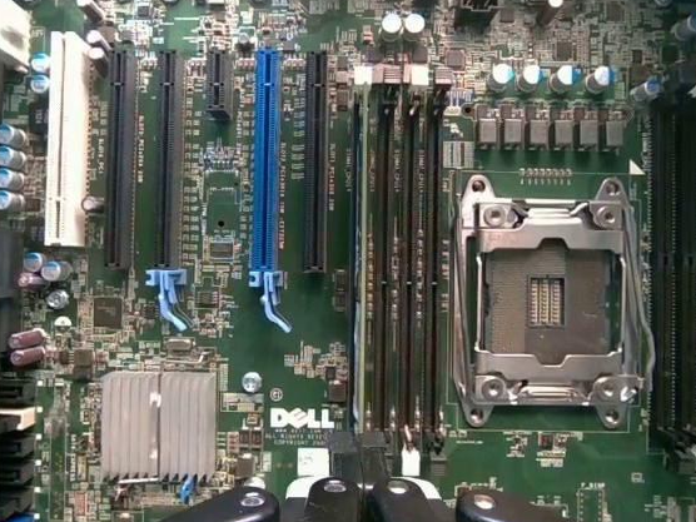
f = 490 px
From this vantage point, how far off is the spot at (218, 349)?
20.6 centimeters

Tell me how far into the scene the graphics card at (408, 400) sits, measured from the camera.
The camera can't see the graphics card from here.

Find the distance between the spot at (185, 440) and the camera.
19.8 centimeters

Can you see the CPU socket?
Yes

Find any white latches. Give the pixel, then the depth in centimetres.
(364, 73), 19.0 centimeters

